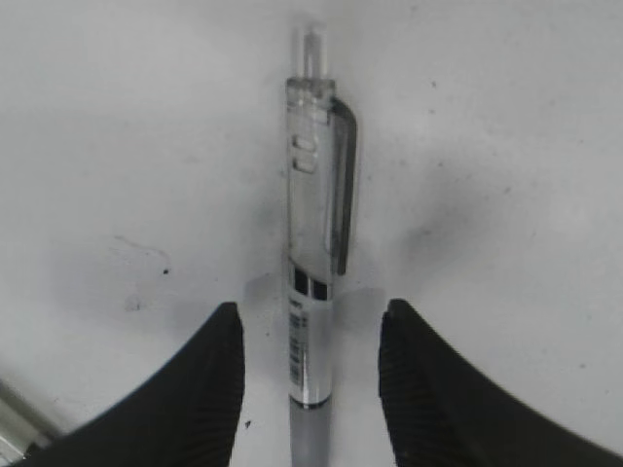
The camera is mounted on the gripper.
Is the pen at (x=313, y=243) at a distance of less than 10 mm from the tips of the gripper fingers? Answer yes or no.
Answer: no
